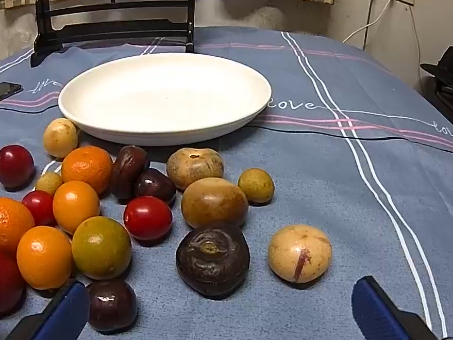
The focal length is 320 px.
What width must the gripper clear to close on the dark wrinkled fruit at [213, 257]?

~4.3 centimeters

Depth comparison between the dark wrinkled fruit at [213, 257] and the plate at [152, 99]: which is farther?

the plate

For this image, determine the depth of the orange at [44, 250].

~16.0 centimeters

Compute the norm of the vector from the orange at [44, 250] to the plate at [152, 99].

~27.3 centimeters

